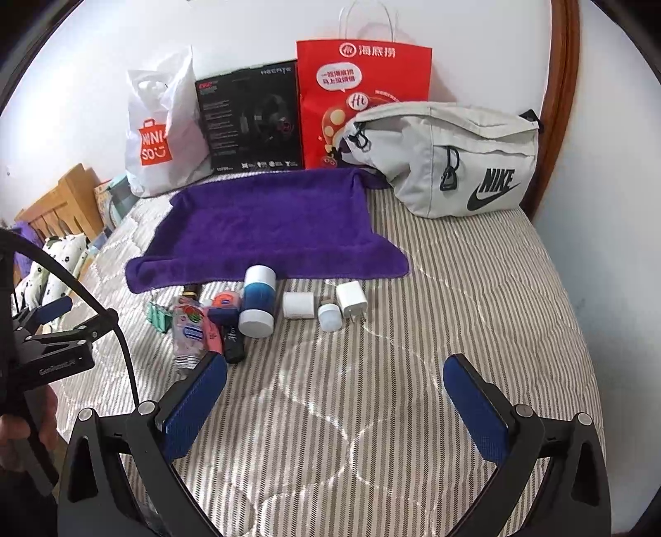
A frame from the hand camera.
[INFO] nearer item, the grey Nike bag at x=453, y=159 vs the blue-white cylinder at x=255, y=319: blue-white cylinder
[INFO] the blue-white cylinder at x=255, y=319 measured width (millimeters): 34
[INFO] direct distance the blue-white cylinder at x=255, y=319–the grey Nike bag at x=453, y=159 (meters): 0.33
